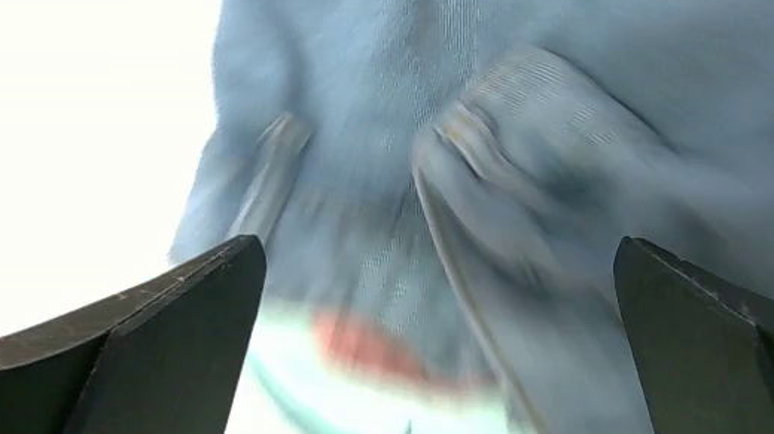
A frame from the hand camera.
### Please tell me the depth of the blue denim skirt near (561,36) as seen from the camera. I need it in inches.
7 inches

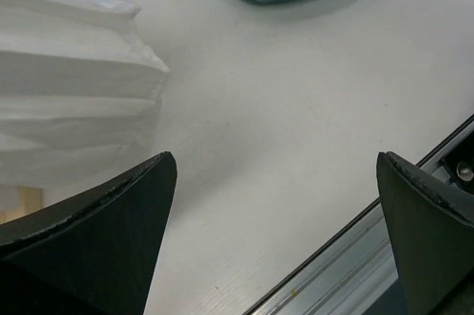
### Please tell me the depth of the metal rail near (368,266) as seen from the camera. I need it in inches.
19 inches

